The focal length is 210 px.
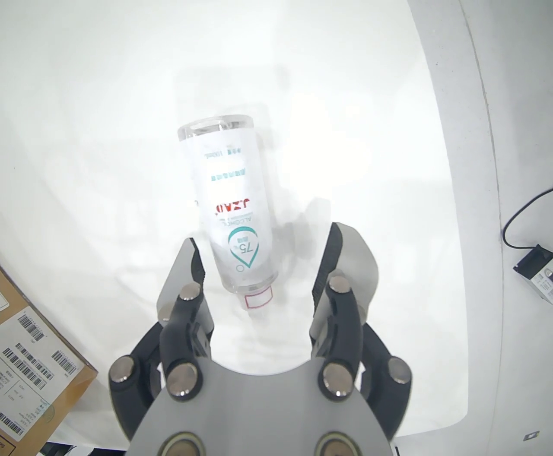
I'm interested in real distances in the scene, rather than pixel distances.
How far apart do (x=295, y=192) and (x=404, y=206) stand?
0.075 metres

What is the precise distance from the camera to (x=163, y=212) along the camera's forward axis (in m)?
0.157

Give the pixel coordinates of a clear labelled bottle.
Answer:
[229,203]

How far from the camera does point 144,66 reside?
0.127 meters

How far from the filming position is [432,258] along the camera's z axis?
0.491ft

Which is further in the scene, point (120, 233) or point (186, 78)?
point (120, 233)

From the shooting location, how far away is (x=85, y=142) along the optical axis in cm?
14.5

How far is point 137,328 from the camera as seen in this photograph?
0.210 metres

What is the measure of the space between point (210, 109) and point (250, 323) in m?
0.175

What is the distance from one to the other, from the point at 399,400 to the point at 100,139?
213 mm

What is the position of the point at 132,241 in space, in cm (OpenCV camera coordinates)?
(-11.2, 1.3, 16.9)

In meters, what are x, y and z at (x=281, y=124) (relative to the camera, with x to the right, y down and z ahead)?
(0.007, -0.065, 0.133)

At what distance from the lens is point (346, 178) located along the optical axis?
13.9 cm

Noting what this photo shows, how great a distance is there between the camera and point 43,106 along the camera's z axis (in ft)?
0.454

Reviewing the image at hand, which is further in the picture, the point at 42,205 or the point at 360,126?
the point at 42,205

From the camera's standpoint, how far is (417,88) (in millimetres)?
119

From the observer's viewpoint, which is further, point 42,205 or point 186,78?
point 42,205

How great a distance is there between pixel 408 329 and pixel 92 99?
0.986 ft

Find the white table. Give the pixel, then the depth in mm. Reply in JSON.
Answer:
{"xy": [108, 108], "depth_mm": 136}
